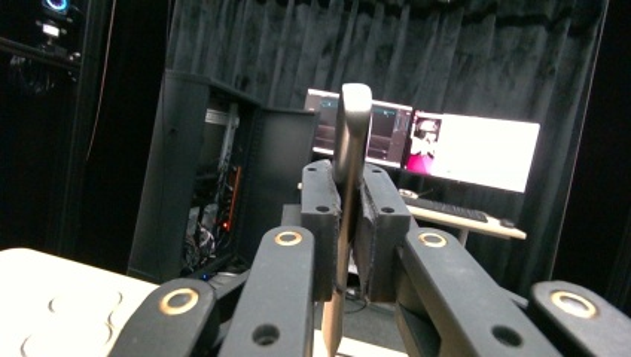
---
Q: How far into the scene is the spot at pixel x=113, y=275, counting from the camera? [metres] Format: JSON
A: {"value_m": 0.60}
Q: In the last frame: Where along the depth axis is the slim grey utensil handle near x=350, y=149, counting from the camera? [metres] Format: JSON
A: {"value_m": 0.09}
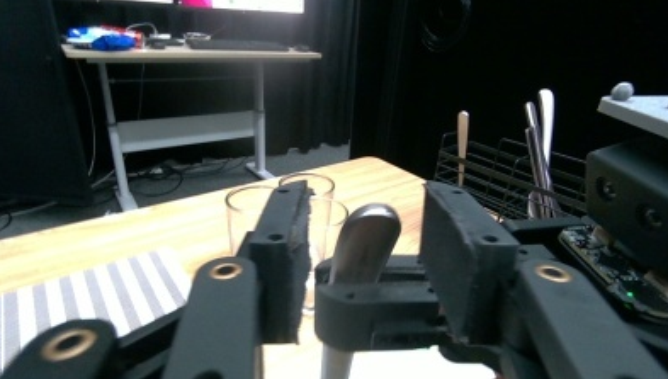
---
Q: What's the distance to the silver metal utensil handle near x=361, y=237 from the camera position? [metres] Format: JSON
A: {"value_m": 0.11}
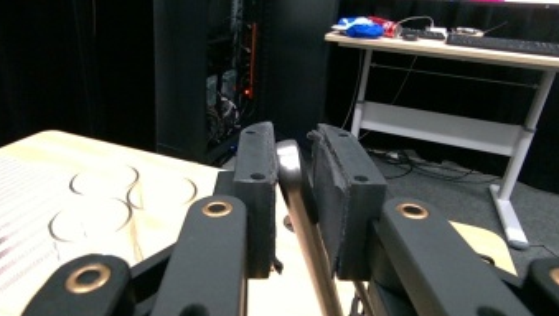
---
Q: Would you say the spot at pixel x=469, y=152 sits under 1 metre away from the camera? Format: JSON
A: {"value": false}
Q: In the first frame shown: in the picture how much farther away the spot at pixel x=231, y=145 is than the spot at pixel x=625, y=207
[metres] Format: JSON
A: {"value_m": 1.13}
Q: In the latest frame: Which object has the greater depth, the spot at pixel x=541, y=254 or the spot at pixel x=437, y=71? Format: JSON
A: {"value": "spot at pixel x=437, y=71"}
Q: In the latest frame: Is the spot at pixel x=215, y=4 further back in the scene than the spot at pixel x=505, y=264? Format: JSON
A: {"value": true}
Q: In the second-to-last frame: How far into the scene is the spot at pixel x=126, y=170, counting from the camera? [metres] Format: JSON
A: {"value_m": 2.04}
